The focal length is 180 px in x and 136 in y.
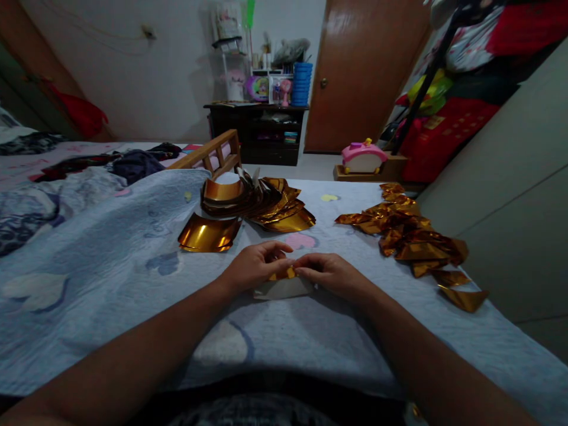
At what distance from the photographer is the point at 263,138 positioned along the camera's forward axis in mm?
1899

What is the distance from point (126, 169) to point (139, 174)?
0.164 ft

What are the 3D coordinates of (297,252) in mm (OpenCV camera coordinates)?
(27, 112, 396)

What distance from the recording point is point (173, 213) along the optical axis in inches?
22.04

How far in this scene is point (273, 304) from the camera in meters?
0.30

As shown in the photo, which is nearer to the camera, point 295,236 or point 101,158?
point 295,236

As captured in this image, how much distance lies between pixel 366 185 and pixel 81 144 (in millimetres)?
1806

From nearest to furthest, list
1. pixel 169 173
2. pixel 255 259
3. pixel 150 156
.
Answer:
1. pixel 255 259
2. pixel 169 173
3. pixel 150 156

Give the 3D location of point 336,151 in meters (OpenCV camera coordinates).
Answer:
(0.654, -1.040, 2.344)

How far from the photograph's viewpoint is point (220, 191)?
0.46 meters

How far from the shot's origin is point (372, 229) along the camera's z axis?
442mm

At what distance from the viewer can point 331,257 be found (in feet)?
1.00

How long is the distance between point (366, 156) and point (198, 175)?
0.94 m

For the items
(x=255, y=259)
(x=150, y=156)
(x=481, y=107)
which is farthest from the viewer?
(x=481, y=107)

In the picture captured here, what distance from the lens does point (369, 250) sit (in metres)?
0.41

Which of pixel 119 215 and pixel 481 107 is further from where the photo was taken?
pixel 481 107

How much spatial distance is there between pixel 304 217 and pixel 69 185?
616 mm

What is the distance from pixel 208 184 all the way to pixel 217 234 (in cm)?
19.4

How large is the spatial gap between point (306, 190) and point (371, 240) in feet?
0.99

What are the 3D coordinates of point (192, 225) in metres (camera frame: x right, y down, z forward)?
(-0.211, 0.038, 0.410)

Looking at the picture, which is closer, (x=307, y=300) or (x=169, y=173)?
(x=307, y=300)

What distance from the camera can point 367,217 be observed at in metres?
0.47

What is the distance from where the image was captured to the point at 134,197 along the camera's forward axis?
41.0 cm
